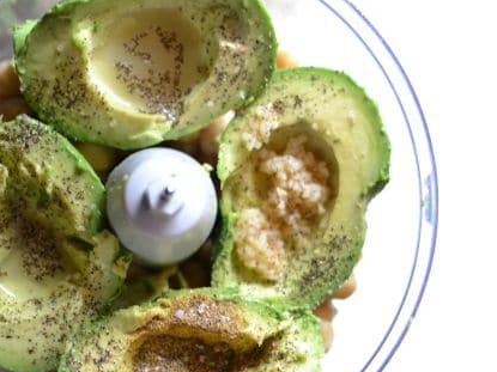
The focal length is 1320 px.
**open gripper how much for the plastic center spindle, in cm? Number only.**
3.9

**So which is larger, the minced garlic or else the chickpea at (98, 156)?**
minced garlic

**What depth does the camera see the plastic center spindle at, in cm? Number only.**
42.6

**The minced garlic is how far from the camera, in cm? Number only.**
45.0

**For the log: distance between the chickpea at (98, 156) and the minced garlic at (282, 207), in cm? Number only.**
6.5

